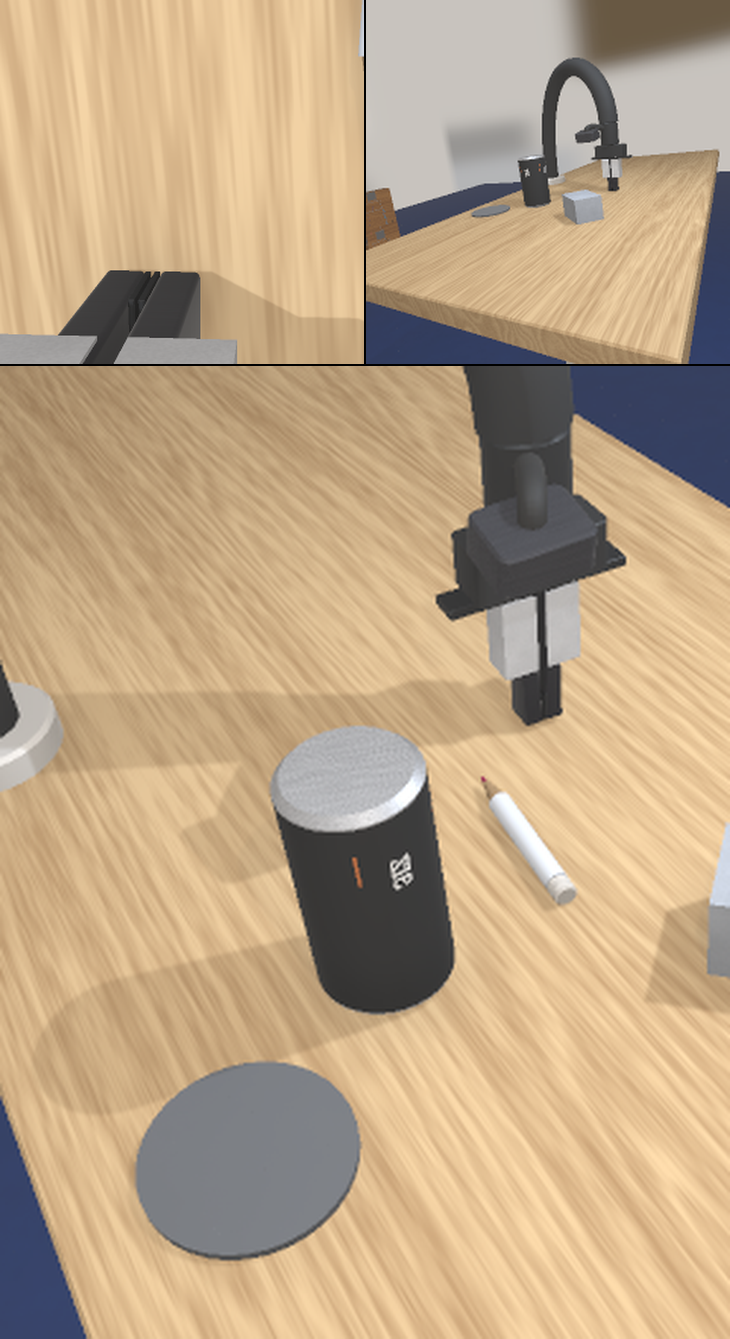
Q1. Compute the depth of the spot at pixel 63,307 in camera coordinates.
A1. I'd estimate 15.2 cm.

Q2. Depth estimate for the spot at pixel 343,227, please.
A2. It's 14.0 cm away.

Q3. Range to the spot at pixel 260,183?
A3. 14.0 cm, roughly.

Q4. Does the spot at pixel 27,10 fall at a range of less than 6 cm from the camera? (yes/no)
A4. No

